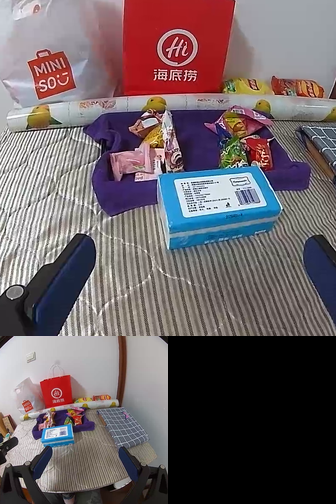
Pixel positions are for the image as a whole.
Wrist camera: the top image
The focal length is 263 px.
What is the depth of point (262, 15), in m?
0.599
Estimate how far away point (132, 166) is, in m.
0.405
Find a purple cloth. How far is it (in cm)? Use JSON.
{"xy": [190, 140], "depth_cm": 51.8}
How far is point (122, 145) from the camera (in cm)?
48.2
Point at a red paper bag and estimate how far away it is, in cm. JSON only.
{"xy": [176, 41], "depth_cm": 49.7}
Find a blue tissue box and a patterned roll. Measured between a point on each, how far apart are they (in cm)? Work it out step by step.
Blue tissue box: at (220, 205), depth ≈ 32.7 cm
Patterned roll: at (207, 102), depth ≈ 55.1 cm
Offset across the image ≈ 18.2 cm
Depth offset = 55.1 - 32.7 = 22.4 cm
Distance = √(offset across the image² + depth offset²) = √(18.2² + 22.4²) = 28.9 cm
